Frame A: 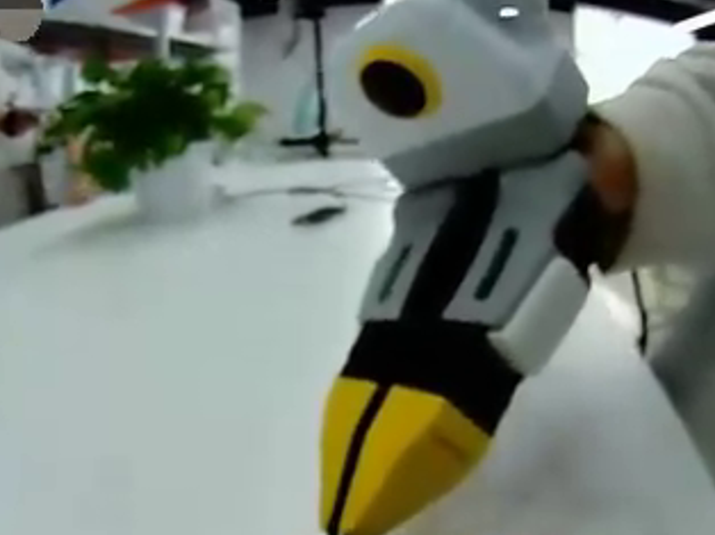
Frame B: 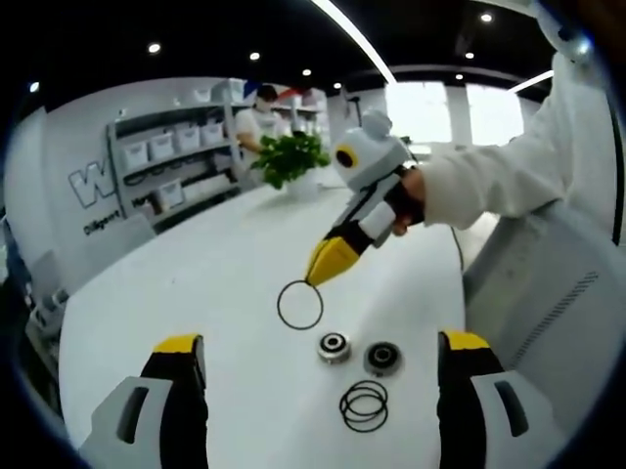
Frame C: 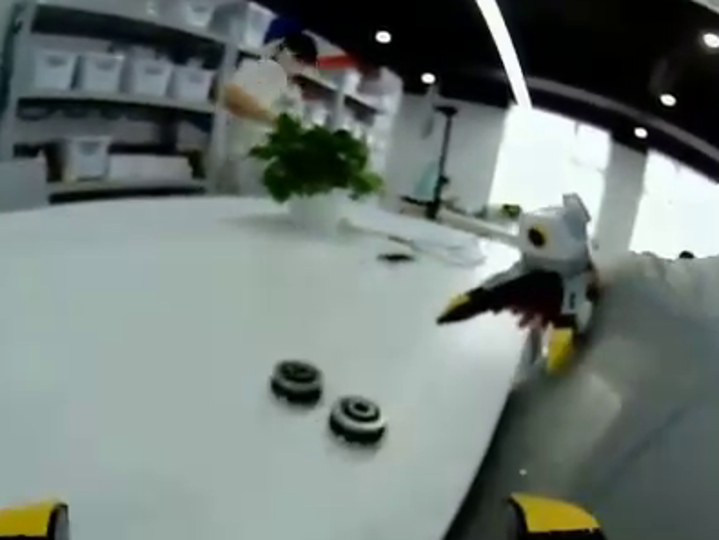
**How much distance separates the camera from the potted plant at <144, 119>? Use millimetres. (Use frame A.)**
~684 millimeters.

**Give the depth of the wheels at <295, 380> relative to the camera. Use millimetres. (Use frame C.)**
~288 millimeters.

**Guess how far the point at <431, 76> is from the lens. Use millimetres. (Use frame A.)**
~137 millimeters.

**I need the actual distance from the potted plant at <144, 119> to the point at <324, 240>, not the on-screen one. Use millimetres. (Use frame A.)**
~373 millimeters.

